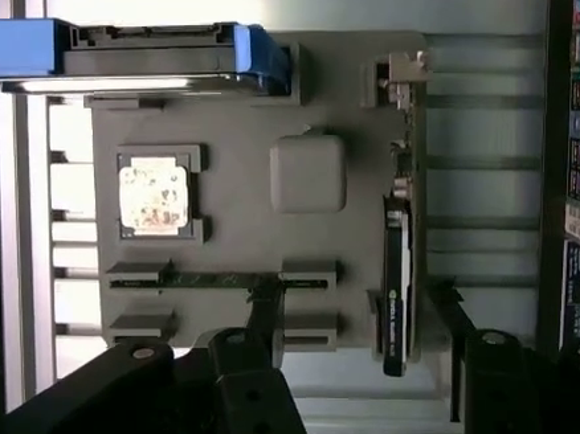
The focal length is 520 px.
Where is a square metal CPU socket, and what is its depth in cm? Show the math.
Location: (158, 191)
Opposite edges: (160, 146), (162, 240)
Size in pixels = sqrt((162 - 160)^2 + (240 - 146)^2) = 94 px
Real size ≈ 6.0 cm
Depth = focal length * real size / size in pixels = 520 * 6.0 / 94 = 33.2 cm
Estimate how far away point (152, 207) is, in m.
0.331
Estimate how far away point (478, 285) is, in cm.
35.1
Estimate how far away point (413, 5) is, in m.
0.339
